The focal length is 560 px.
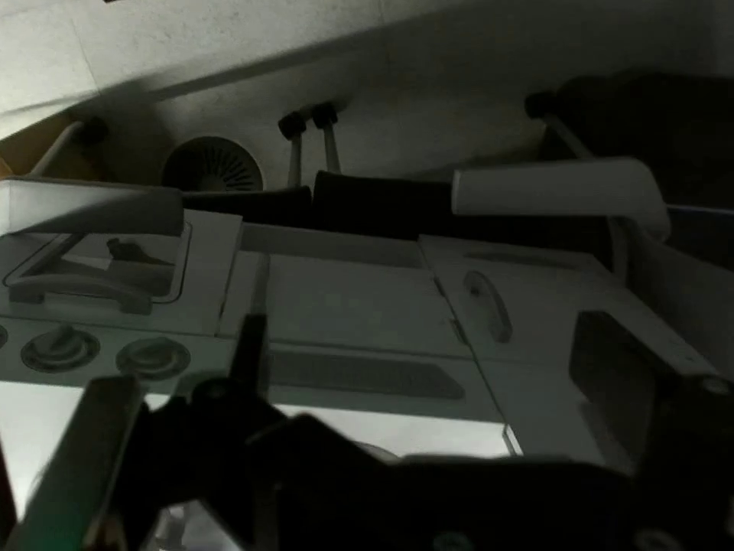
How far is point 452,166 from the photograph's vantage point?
1.316 metres

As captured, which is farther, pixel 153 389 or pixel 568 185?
pixel 568 185

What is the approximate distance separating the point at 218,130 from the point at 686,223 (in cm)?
95.7

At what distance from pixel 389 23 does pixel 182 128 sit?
0.501 metres

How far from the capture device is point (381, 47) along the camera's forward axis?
118.0 cm

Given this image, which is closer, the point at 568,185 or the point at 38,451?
the point at 38,451

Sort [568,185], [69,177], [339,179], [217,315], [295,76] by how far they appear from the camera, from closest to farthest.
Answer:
[217,315], [568,185], [339,179], [69,177], [295,76]

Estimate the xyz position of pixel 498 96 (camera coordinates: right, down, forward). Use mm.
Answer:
(285, -391, 1247)

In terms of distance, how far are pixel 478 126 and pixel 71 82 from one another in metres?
0.894

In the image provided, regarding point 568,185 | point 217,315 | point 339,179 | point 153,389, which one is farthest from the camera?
point 339,179

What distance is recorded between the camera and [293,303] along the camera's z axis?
0.584 m

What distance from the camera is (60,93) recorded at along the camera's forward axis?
1.175 m

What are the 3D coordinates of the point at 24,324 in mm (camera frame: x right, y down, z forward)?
(-296, 43, 464)

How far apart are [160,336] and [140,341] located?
0.020 meters

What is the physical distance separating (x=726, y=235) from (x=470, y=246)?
590 mm

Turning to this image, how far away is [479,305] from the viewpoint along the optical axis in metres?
0.639

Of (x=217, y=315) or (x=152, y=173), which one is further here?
(x=152, y=173)

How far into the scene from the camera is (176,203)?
59.8cm

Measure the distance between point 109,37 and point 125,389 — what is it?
1245 mm

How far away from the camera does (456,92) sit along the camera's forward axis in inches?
48.67

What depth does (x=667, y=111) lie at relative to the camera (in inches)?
39.38

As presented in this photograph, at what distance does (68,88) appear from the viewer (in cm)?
117.1

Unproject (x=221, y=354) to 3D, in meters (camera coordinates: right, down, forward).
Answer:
(-0.126, 0.068, 0.476)
